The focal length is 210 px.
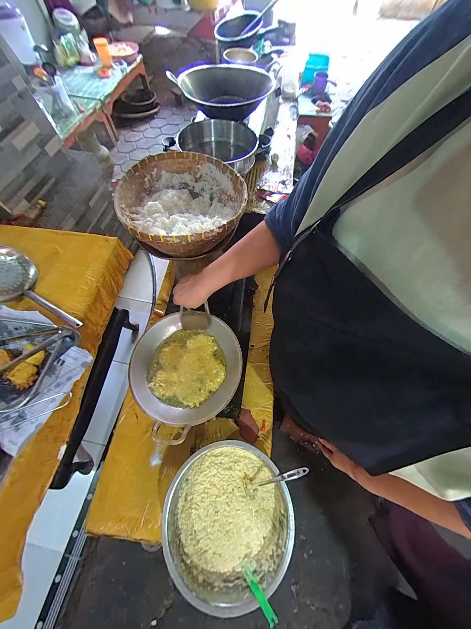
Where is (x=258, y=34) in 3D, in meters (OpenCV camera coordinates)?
(0.145, -1.761, 1.305)

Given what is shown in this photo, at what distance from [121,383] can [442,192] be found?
1374 millimetres

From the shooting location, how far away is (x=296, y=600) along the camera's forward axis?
0.87 metres

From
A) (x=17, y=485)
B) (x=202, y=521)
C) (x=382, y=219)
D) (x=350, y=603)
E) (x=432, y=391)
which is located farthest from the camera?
(x=350, y=603)

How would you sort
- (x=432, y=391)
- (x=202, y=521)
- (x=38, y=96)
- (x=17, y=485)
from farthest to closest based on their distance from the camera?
(x=38, y=96), (x=202, y=521), (x=17, y=485), (x=432, y=391)

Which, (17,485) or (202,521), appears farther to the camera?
(202,521)

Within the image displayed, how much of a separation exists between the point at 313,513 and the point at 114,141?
3190 millimetres

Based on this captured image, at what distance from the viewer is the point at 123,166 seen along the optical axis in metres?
2.04

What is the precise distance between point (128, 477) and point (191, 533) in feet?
0.95

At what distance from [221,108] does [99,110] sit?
1.76 m

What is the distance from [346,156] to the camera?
18.8cm

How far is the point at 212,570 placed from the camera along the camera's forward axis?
0.62 meters

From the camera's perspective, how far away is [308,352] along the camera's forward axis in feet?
0.80

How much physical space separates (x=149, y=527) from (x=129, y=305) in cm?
106.2

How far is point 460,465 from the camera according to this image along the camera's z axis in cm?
15.0

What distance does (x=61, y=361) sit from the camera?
0.52 m

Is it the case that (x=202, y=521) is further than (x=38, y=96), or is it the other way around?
(x=38, y=96)

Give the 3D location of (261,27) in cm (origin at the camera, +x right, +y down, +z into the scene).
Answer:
(16.2, -180.2, 130.3)

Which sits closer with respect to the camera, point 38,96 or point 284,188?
point 284,188

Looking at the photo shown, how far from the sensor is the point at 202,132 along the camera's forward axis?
920 millimetres

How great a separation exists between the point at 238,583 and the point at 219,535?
0.11m

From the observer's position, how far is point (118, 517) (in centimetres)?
70.3

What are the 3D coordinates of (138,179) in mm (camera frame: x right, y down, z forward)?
(-290, -404, 618)
